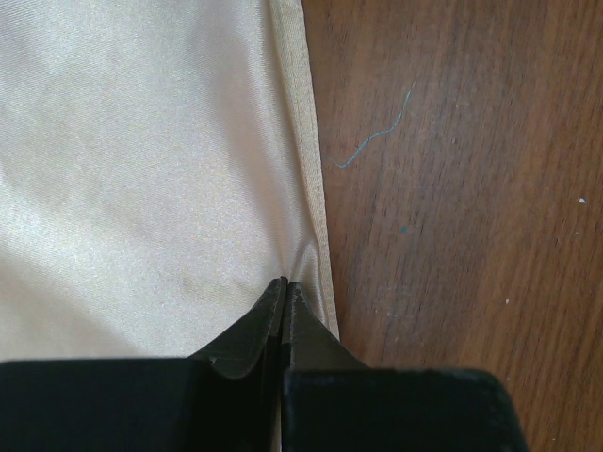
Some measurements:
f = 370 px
Input: What's the depth to point 170,34?
Output: 5.5 inches
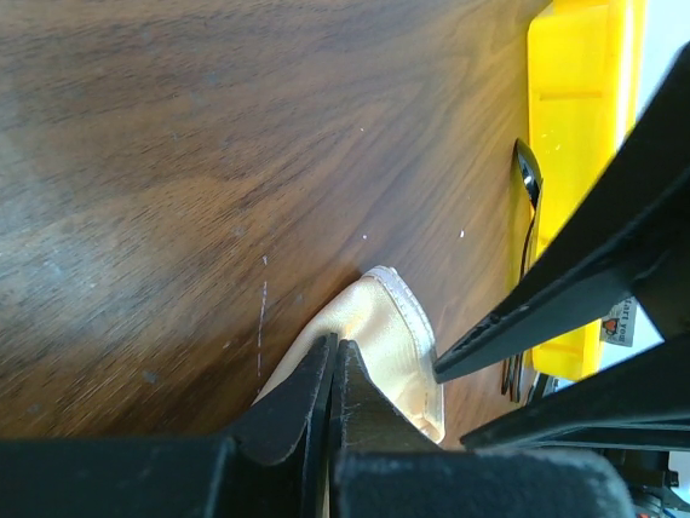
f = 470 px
Input: What's the depth to point 231,393?
Output: 4.9 inches
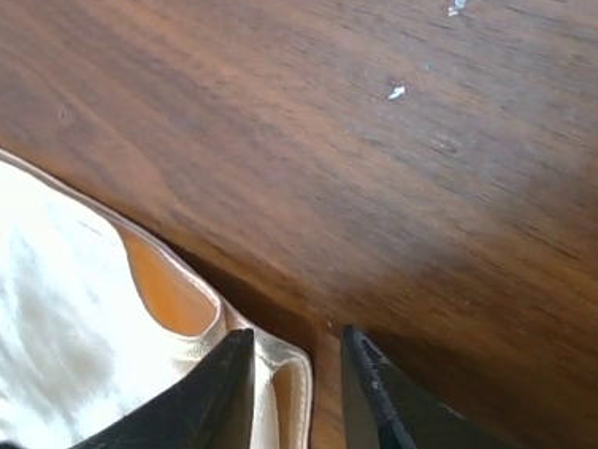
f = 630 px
Input: What's the depth to point 267,202?
Output: 6.1 inches
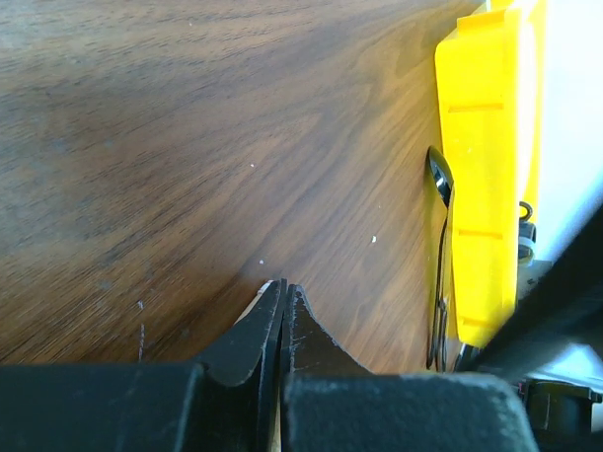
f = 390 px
Input: What's the depth to point 135,328?
Output: 4.3 inches
